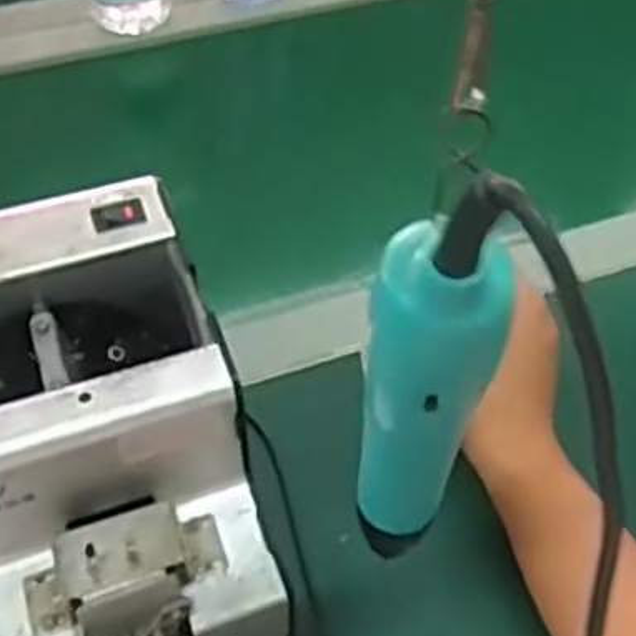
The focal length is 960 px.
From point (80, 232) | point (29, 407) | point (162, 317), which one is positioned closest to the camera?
point (29, 407)

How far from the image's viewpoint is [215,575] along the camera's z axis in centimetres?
38.5

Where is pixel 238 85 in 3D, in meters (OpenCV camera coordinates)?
(-0.070, -0.206, 0.849)

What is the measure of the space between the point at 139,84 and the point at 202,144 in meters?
0.086

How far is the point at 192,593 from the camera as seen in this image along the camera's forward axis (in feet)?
1.249

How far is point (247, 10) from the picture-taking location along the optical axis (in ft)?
2.656

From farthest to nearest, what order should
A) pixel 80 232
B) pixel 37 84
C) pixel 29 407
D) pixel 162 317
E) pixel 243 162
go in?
pixel 243 162 → pixel 37 84 → pixel 162 317 → pixel 80 232 → pixel 29 407

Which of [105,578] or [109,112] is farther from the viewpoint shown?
[109,112]

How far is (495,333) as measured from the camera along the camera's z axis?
257mm

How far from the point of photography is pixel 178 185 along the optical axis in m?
0.883

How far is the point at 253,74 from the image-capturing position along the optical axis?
849 mm

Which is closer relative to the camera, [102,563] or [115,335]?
[102,563]

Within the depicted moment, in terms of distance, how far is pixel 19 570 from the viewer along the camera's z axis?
1.260 ft

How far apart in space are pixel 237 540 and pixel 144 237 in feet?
0.430

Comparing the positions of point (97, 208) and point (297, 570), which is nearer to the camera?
point (97, 208)

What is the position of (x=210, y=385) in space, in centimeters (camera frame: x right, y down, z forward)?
(-3.9, 2.5, 36.0)

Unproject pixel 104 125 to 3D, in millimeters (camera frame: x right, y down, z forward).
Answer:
(-181, -164, 825)

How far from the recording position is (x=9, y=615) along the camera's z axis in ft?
1.231

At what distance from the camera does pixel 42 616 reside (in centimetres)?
37.6

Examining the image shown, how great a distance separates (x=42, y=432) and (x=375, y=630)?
194 millimetres

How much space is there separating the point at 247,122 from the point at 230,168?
4.8 cm

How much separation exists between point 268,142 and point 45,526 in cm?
56.9

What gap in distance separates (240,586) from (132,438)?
0.077 m
